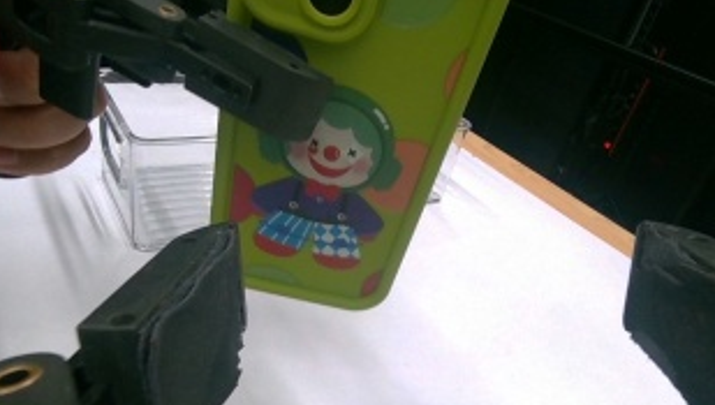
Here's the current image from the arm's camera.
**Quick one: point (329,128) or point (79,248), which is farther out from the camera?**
point (79,248)

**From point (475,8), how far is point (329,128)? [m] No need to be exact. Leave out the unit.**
0.06

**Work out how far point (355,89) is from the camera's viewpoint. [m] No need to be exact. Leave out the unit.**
0.16

